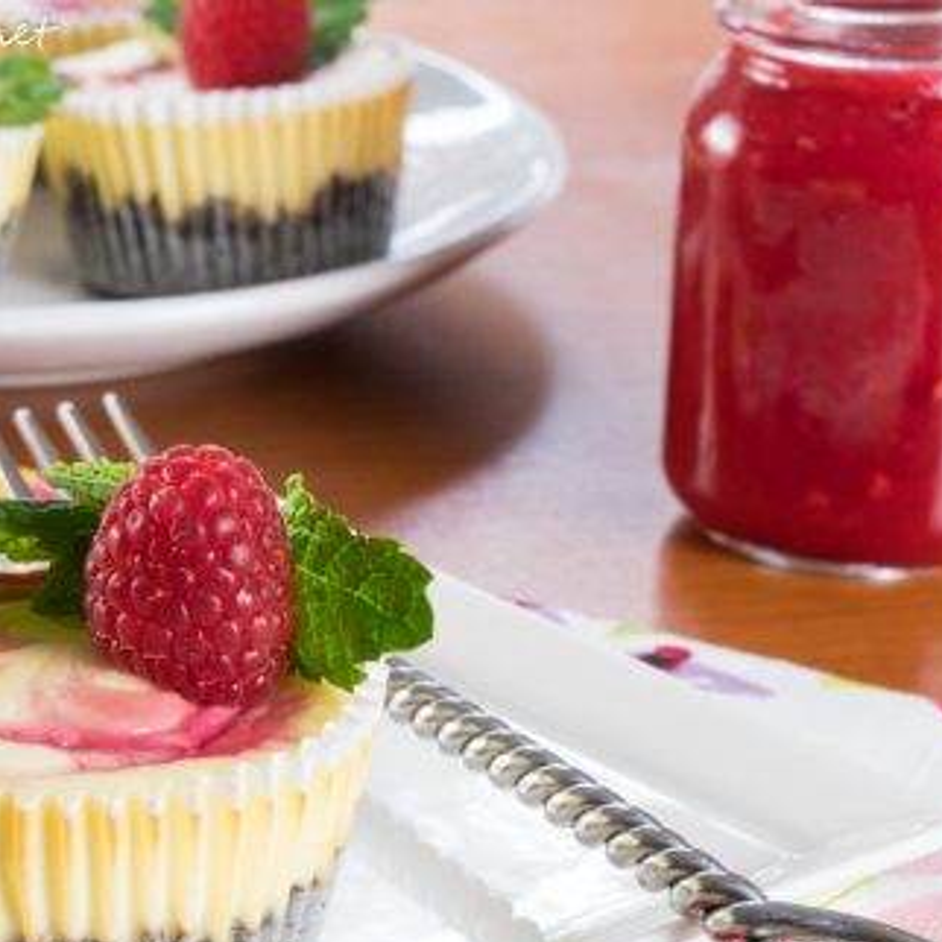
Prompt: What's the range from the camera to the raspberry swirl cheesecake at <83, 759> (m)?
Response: Somewhere near 0.583m.

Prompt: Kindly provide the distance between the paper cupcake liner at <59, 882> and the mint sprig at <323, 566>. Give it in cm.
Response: It's about 4.9cm.

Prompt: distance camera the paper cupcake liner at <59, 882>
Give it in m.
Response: Roughly 0.580m from the viewpoint.

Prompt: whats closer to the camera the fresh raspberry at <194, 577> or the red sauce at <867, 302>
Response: The fresh raspberry, it seems.

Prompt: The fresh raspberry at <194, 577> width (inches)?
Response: Just about 0.9in.

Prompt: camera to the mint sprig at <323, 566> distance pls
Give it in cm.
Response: About 59.9cm from the camera.

